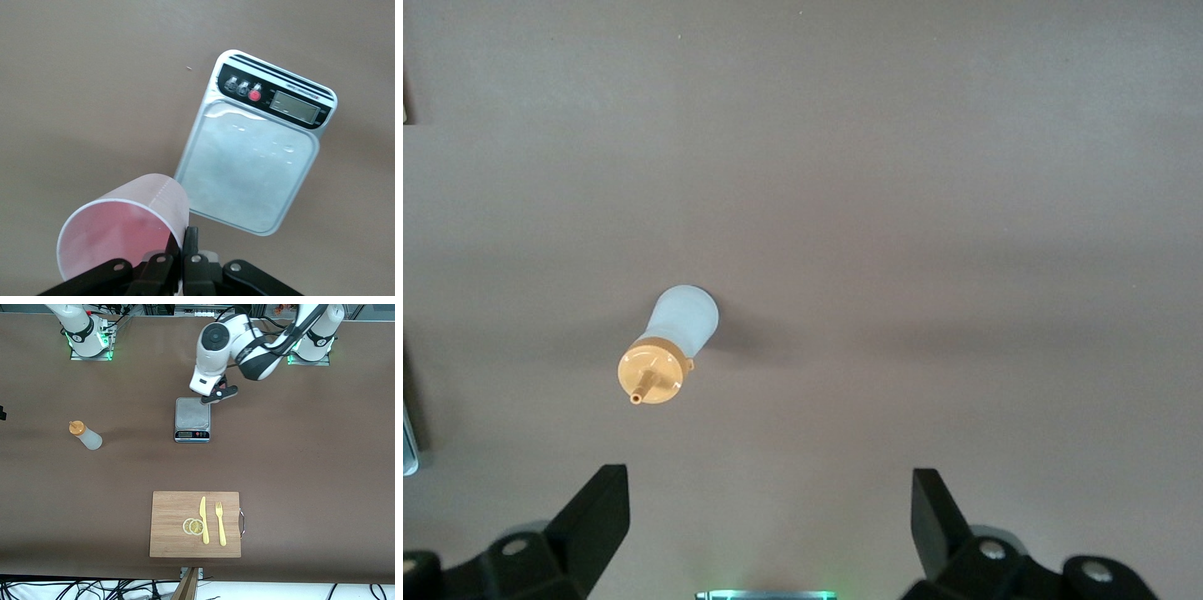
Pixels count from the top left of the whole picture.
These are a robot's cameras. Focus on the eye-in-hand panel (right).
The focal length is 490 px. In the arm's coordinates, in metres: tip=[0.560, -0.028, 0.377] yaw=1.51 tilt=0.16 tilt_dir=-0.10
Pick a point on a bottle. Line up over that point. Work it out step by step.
Bottle: pixel (672, 350)
Going straight down, the gripper lands at: (793, 263)
Gap right in the image ≈ -0.098 m
Gap up in the image ≈ -0.041 m
Image right, in the arm's axes = (cos(yaw), sin(yaw)) = (cos(1.51), sin(1.51)) = (0.061, 0.998)
Image up, in the arm's axes = (-sin(yaw), cos(yaw)) = (-0.998, 0.061)
Move = gap right × image right + gap up × image up = -0.098 × (0.061, 0.998) + (-0.041) × (-0.998, 0.061) = (0.035, -0.100) m
Target = tip + move = (0.560, -0.028) + (0.035, -0.100) = (0.595, -0.128) m
Distance to move = √(0.035² + (-0.100)²) = 0.106 m
Already lined up (within 0.02 m)? 0.106 ≥ 0.02, so no
